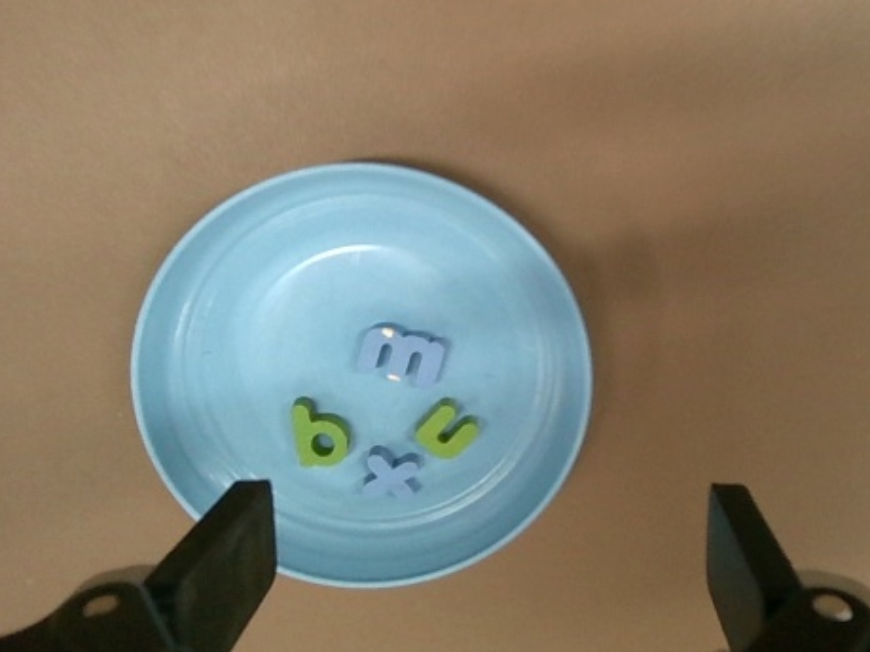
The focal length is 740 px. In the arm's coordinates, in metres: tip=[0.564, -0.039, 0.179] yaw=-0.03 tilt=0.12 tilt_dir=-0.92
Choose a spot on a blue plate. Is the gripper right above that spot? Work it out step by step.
Blue plate: pixel (211, 279)
Where the gripper would land: (485, 312)
Gap right in the picture ~ -0.120 m
Gap up in the picture ~ 0.022 m
Picture right, in the arm's axes = (cos(yaw), sin(yaw)) = (cos(-0.03), sin(-0.03)) = (1.000, -0.030)
Picture up, in the arm's axes = (-sin(yaw), cos(yaw)) = (0.030, 1.000)
Move = gap right * picture right + gap up * picture up = -0.120 * (1.000, -0.030) + 0.022 * (0.030, 1.000) = (-0.119, 0.026) m
New position = tip + move = (0.564, -0.039) + (-0.119, 0.026) = (0.445, -0.013) m
Length of the move = sqrt((-0.119)**2 + 0.026**2) = 0.122 m
Lined up (within 0.02 m)? 0.122 >= 0.02, so no
